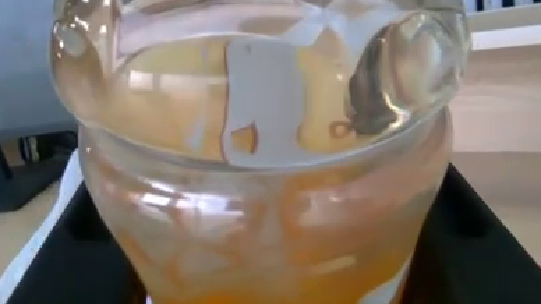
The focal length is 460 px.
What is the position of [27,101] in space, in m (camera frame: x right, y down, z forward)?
(-0.407, -0.085, 0.732)

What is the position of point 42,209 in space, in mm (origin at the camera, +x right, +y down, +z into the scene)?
(-357, 91, 699)

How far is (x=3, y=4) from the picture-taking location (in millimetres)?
699

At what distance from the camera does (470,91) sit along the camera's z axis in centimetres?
58.1

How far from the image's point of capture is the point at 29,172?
2.781ft

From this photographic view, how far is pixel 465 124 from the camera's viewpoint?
605 mm

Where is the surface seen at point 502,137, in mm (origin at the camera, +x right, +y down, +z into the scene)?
(285, -20, 596)

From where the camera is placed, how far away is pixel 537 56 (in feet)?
1.76

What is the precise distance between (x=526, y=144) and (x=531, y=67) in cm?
9.7

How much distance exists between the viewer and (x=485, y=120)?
59.3 centimetres

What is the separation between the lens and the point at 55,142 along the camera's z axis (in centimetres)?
90.2

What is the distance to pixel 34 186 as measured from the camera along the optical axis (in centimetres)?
77.3

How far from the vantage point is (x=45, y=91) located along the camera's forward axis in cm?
72.3
